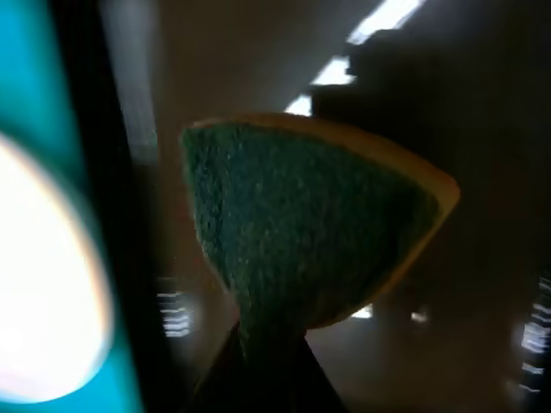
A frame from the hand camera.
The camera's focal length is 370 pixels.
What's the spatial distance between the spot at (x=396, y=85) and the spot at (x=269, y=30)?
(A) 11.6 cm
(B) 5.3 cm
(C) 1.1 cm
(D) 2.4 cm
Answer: (B)
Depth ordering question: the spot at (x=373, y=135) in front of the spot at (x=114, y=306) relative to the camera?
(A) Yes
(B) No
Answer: (A)
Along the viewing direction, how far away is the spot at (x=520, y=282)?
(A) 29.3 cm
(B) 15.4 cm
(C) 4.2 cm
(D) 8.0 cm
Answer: (B)
